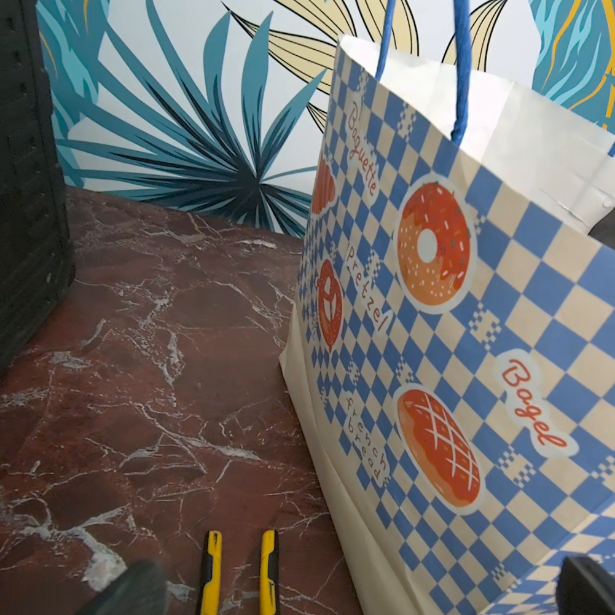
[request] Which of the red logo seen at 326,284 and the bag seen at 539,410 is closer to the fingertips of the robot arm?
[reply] The bag
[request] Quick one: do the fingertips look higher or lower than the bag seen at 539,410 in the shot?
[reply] Lower
